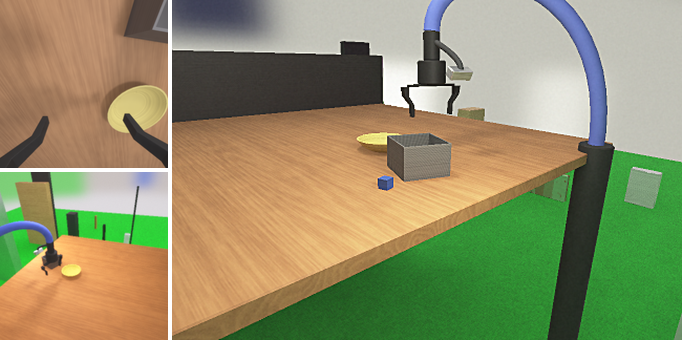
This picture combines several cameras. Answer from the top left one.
lateral move to align with the bowl	5.7 inches to the right.
the bowl camera range	9.1 inches.
